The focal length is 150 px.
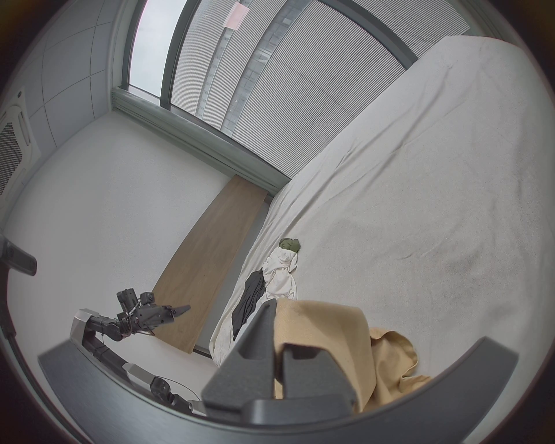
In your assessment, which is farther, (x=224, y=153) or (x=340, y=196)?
(x=224, y=153)

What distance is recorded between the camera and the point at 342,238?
380mm

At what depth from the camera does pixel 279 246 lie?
0.644m

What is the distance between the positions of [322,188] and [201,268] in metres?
0.914

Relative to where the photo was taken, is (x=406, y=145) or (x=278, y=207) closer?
(x=406, y=145)

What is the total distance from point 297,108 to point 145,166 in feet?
4.742

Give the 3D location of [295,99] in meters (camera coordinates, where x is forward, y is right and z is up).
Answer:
(0.931, 0.144, 0.934)

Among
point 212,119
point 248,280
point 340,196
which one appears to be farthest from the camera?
point 212,119

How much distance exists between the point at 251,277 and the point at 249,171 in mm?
1002

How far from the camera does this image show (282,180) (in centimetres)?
139.9

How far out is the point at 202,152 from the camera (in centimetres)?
132.7

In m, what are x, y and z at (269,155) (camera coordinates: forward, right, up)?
(1.370, -0.070, 0.647)

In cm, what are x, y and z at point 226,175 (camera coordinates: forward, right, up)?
(151.6, -53.8, 50.2)

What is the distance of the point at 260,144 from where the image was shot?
1.306m

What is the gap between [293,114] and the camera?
40.44 inches

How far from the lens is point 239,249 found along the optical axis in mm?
1141

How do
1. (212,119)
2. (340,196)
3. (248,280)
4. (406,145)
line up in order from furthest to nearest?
(212,119) → (248,280) → (340,196) → (406,145)

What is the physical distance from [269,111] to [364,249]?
1.258 metres

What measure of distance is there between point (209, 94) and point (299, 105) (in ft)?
2.751

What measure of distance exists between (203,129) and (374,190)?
1470 mm

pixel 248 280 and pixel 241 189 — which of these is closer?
pixel 248 280

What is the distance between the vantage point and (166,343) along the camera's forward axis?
0.620m

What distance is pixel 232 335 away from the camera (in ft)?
1.939
